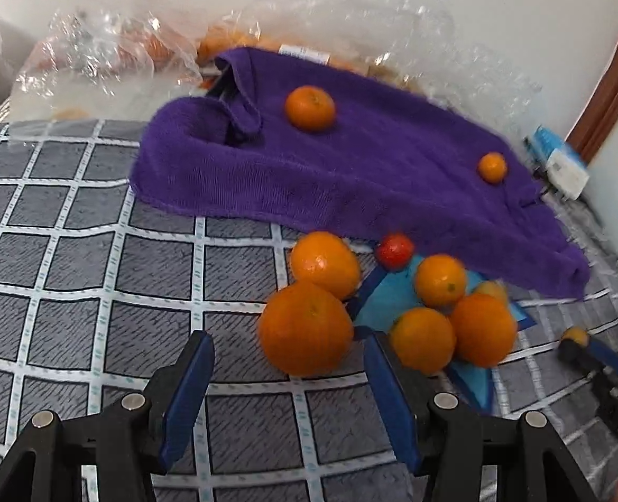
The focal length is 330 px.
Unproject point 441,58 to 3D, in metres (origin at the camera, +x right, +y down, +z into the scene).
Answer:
(0.183, -0.260, 0.360)

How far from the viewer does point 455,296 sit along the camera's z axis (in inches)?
6.33

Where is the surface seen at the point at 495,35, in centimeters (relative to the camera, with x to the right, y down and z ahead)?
(31.1, -35.0, 37.9)

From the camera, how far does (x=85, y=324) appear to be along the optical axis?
114 mm

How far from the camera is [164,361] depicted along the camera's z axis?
4.63 inches

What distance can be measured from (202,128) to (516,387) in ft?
0.801

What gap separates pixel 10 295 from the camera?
10.6 cm

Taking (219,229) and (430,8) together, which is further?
(430,8)

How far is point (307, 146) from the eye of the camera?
0.234m

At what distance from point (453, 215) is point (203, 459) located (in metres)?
0.179

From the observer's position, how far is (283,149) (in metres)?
0.223

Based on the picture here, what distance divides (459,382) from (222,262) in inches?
5.52

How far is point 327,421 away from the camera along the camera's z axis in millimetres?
121

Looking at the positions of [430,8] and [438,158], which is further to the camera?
[430,8]

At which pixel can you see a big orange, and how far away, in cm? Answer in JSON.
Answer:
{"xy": [305, 329], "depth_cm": 12.0}

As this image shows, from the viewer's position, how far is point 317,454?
0.111 metres

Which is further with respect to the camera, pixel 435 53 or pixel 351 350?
pixel 435 53

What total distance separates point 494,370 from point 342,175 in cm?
14.5
